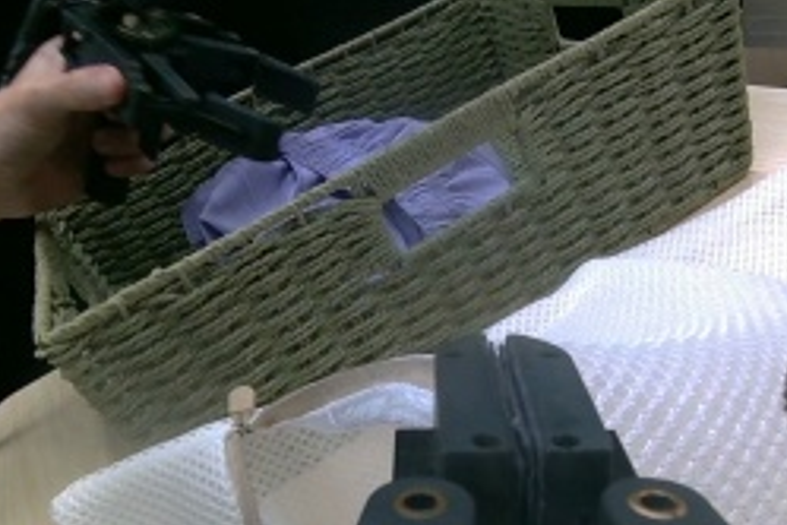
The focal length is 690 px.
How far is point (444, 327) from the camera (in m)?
0.351
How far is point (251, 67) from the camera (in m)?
0.418
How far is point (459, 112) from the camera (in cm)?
31.3
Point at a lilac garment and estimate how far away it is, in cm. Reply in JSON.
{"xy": [251, 188], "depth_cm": 40.1}
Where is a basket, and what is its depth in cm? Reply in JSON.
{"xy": [611, 109], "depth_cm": 34.9}
